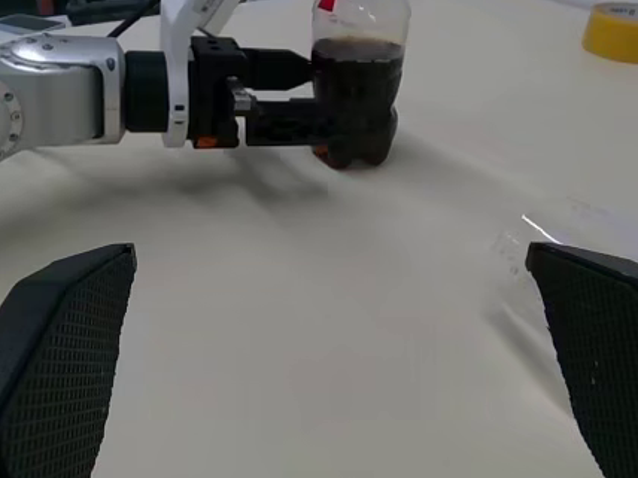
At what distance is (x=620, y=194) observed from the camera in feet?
1.21

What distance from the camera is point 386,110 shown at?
373 mm

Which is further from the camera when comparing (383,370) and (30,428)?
(383,370)

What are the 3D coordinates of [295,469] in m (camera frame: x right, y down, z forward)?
(-0.009, 0.084, 0.220)

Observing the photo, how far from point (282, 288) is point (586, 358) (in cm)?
21.5

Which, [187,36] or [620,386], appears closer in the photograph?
[620,386]

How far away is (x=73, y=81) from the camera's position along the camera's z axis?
0.30 metres

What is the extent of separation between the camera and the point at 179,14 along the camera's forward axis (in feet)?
0.98

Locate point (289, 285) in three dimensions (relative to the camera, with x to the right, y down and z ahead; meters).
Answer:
(-0.015, 0.023, 0.298)

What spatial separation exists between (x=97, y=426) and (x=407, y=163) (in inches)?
13.17

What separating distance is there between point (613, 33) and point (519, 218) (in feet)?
1.03

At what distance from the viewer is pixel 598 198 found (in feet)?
1.20

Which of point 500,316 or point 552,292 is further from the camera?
point 500,316

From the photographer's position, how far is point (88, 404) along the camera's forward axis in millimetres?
78

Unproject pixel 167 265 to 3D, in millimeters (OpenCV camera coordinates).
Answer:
(-79, 14, 304)

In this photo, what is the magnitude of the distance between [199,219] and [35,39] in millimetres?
132

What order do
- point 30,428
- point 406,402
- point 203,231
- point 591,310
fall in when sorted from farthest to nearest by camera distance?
1. point 203,231
2. point 406,402
3. point 591,310
4. point 30,428

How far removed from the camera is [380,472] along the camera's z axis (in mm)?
221

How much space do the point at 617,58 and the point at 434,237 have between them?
0.36 metres

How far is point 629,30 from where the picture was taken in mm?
543

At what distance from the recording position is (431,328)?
10.92 inches

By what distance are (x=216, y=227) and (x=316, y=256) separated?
0.06 metres

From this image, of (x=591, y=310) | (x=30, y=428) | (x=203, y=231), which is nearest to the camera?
(x=30, y=428)
